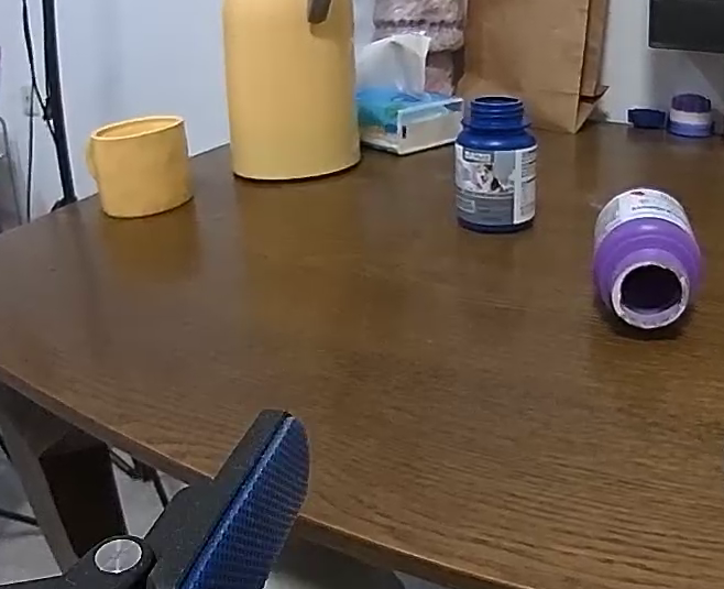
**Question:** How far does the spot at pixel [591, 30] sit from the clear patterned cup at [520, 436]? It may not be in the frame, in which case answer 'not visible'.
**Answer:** not visible

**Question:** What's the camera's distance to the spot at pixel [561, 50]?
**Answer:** 31.8 inches.

